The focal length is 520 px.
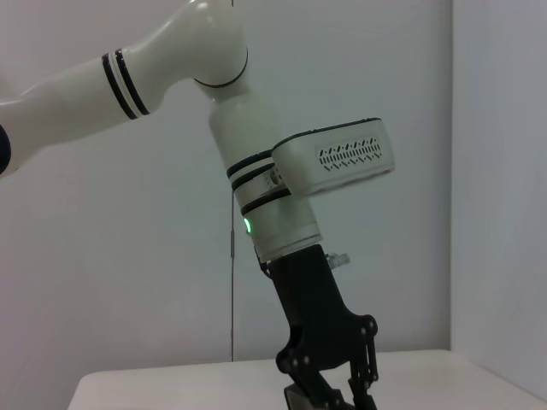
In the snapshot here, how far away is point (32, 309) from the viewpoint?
76.5 cm

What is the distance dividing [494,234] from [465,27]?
326 millimetres

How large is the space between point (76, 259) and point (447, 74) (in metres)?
0.654

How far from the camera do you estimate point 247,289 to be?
82.6cm

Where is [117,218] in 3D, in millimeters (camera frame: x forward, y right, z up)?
(778, -242, -17)

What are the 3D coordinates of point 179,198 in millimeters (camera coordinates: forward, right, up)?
(793, -152, 13)

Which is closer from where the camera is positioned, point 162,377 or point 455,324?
point 162,377

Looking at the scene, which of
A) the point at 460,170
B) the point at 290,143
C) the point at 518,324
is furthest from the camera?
the point at 460,170

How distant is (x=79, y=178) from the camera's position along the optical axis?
763 millimetres

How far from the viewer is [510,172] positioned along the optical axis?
733 mm

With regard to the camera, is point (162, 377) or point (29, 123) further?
point (162, 377)

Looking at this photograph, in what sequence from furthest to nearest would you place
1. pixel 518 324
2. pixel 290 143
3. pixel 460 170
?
pixel 460 170 → pixel 518 324 → pixel 290 143

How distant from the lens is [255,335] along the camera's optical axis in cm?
83.5

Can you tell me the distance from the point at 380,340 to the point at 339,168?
57.0cm

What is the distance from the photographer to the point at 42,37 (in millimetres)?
737

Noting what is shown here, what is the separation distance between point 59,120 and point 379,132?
0.245 metres

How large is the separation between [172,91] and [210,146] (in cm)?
9.8

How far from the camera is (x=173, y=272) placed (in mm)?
802

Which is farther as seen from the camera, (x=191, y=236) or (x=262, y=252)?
(x=191, y=236)

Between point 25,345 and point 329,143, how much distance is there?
61.4 cm

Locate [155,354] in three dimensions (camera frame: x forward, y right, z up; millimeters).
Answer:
(807, -192, -228)

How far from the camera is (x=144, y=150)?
2.550ft

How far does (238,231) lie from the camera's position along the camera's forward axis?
816mm
